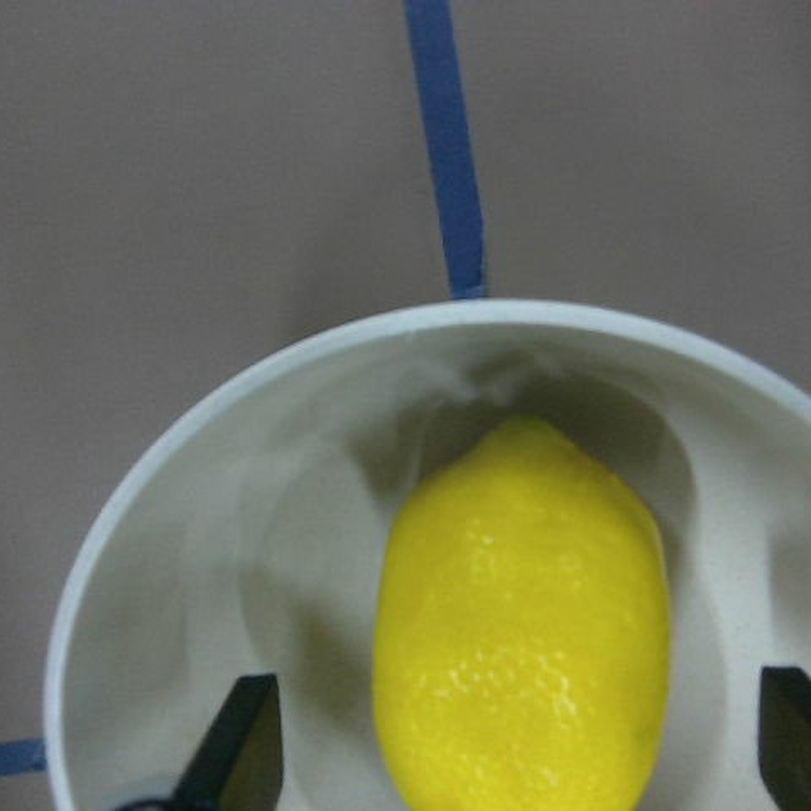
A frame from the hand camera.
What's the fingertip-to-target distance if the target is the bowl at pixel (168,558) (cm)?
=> That's about 7.3 centimeters.
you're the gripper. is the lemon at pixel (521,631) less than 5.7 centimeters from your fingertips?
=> yes
